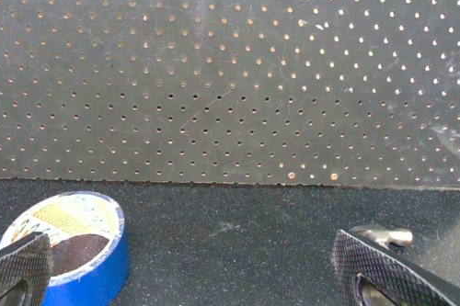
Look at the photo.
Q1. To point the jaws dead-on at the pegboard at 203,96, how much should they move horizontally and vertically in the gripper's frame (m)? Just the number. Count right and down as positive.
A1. 0.007, 0.033

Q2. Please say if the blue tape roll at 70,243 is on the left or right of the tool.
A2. left

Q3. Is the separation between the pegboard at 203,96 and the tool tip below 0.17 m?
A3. no

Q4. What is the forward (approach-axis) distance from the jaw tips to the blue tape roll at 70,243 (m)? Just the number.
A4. 0.125

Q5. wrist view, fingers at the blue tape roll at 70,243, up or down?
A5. down

